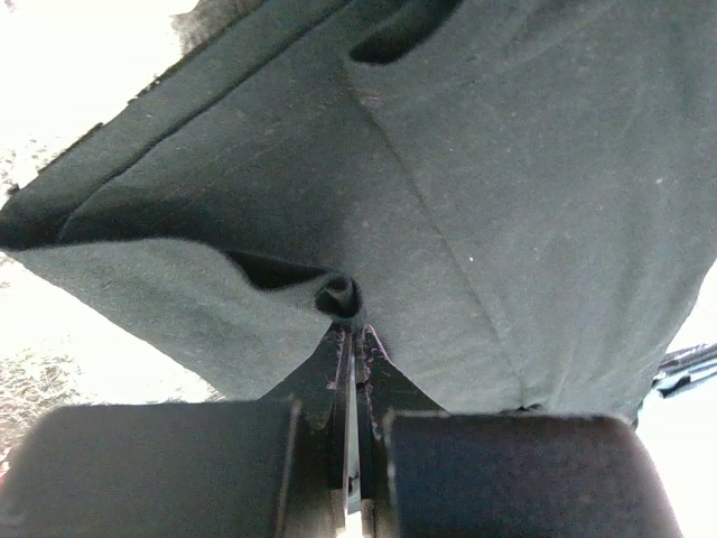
Camera-to-black shirt seen at column 504, row 168 range?
=> 16.5cm
From the camera, how far is the spot at column 661, row 234?
=> 23.0cm
Depth of the spot at column 418, row 73 from the viewer?
=> 12.1cm
How far apart are the black shirt seen at column 504, row 168 and the spot at column 286, row 318 in real space, point to point?
=> 10.6cm
What's the camera's distance to the spot at column 286, row 318?
=> 18.4cm
the depth at the spot at column 695, row 91?
=> 16.1cm
From where this photo was taken, how far away is the spot at column 336, row 122?
=> 13.2cm
